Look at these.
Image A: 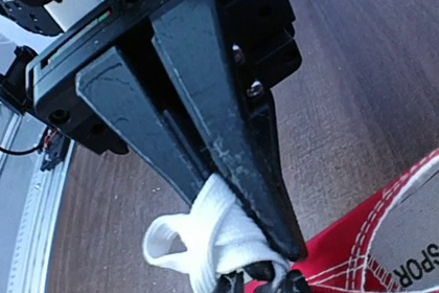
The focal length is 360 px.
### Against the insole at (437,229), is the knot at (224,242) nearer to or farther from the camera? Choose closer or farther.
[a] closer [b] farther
a

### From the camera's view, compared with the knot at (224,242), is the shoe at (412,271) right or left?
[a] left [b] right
b

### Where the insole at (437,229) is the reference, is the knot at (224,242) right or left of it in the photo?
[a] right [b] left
b

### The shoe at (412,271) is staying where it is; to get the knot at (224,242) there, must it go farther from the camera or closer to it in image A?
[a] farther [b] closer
a

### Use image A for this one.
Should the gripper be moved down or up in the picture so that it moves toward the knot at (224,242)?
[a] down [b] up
b

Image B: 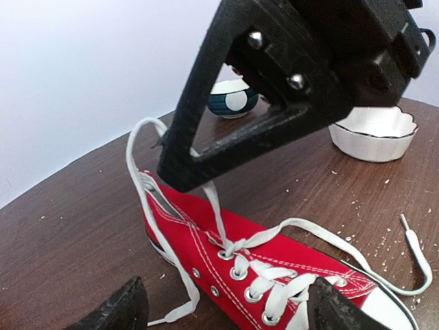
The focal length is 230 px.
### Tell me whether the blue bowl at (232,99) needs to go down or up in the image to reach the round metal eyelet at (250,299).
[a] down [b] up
a

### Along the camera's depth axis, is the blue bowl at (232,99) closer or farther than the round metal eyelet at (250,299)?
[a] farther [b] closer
a

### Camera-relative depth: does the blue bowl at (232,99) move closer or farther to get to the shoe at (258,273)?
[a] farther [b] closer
b

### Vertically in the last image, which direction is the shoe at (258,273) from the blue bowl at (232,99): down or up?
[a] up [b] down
b

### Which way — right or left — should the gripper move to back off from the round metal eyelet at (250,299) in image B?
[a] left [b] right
a

